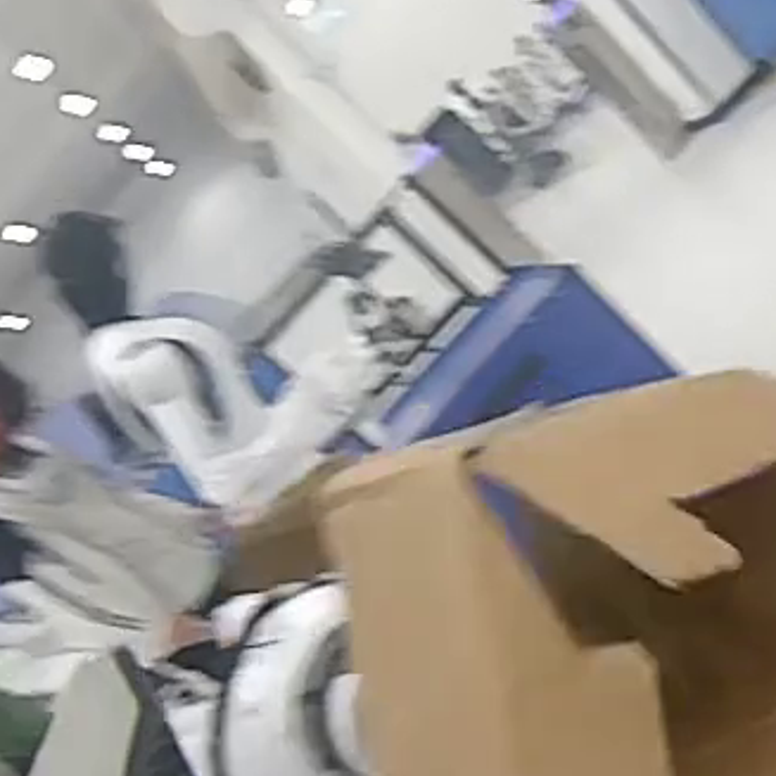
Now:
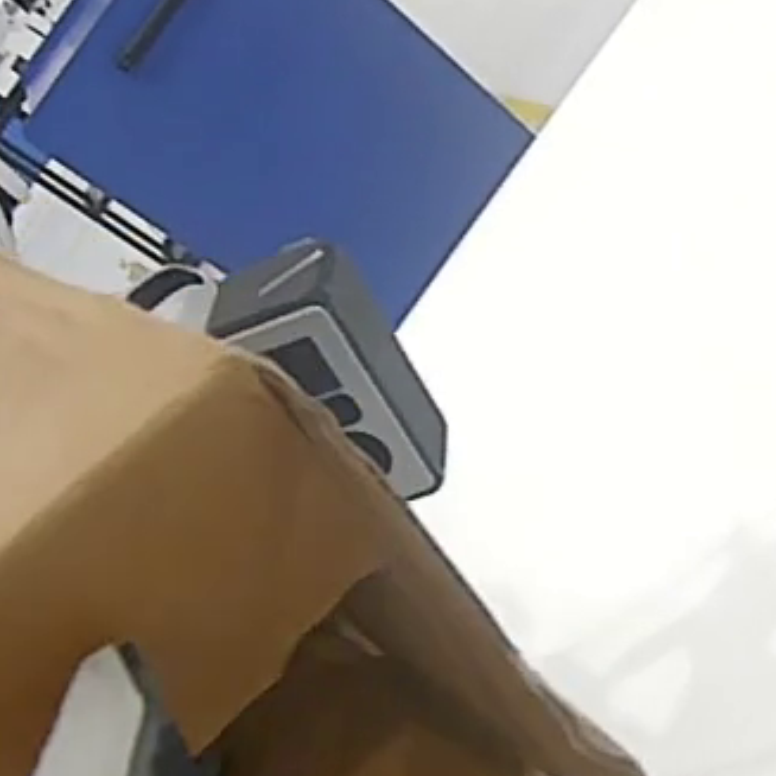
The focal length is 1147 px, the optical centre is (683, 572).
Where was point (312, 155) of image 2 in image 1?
hidden
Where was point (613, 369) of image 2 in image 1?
out of view
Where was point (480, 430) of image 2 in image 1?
out of view
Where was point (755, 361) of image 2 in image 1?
out of view
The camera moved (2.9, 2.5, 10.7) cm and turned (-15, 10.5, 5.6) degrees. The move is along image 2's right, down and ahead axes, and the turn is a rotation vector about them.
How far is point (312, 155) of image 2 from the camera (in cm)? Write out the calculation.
Same point in image 1: hidden, so can't triangulate
Depth by eye ≈ 145.8 cm
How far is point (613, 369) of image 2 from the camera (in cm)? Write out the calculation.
Same point in image 1: out of view, so can't triangulate
Depth by eye ≈ 55.7 cm
